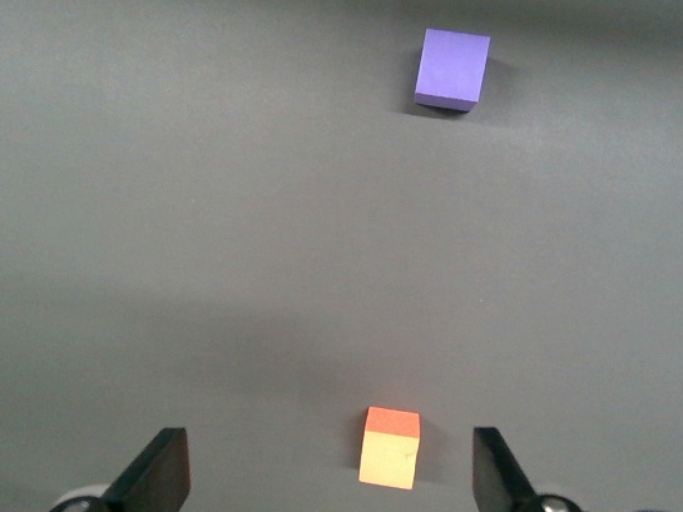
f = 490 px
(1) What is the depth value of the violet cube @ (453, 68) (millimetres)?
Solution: Maybe 460 millimetres.
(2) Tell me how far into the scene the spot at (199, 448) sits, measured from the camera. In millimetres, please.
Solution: Roughly 607 millimetres from the viewpoint.
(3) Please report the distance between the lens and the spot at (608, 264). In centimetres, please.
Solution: 51.5 centimetres.
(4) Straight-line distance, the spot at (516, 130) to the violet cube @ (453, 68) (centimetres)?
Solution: approx 10.7 centimetres
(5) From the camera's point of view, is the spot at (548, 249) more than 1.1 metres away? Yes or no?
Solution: No
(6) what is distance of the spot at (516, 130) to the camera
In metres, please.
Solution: It's roughly 0.513 metres from the lens.
